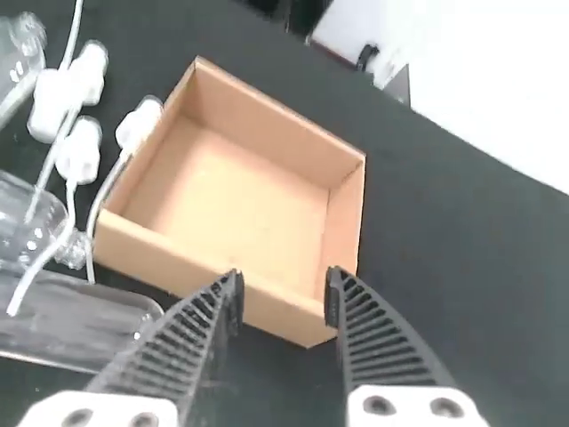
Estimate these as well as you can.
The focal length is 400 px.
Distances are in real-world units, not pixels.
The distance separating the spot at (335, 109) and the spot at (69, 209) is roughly 29 cm.
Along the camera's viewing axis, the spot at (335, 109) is 44 cm out.
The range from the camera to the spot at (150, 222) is 29 cm.
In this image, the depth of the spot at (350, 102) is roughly 46 cm.
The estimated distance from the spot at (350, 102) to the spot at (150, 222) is 27 cm.
